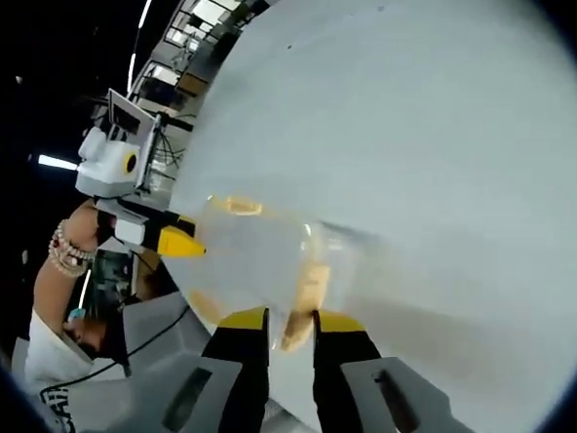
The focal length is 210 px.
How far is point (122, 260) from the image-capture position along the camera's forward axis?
2256 millimetres

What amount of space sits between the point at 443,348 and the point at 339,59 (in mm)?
358

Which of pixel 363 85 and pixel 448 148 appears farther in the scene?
pixel 363 85

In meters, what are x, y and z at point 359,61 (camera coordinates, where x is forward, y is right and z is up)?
(0.206, 0.094, 0.206)

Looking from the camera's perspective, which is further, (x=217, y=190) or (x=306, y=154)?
(x=217, y=190)

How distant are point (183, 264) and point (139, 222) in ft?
1.096

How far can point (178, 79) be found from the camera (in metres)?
3.395

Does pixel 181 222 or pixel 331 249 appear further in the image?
pixel 181 222

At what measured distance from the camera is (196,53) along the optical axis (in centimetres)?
310.4

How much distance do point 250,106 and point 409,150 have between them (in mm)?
333

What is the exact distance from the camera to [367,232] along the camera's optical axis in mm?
170

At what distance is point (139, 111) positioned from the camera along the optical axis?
0.537 m

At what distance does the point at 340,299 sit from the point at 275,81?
38.1 centimetres

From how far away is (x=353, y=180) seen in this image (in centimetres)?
18.9

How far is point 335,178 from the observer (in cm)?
20.4

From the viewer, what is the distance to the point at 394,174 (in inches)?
6.35

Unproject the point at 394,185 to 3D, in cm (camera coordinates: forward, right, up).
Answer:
(16.0, 9.1, 2.7)
